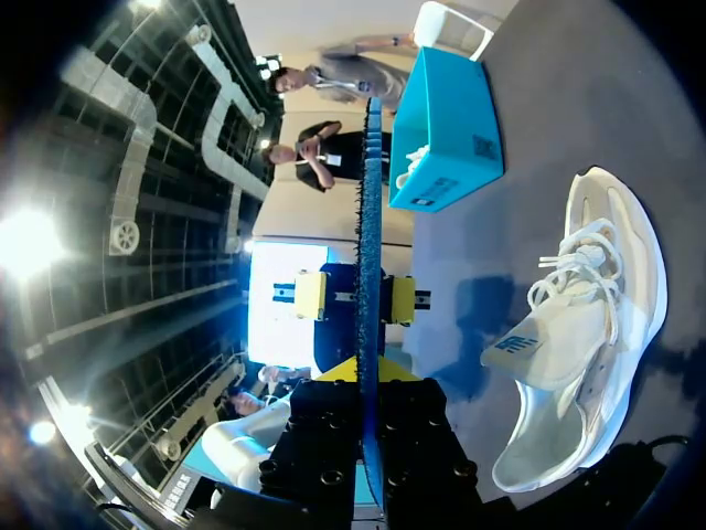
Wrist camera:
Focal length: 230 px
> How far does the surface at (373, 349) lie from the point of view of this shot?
77 millimetres
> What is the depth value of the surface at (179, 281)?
3778 millimetres
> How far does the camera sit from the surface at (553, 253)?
222 millimetres
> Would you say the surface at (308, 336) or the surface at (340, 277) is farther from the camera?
The surface at (308, 336)
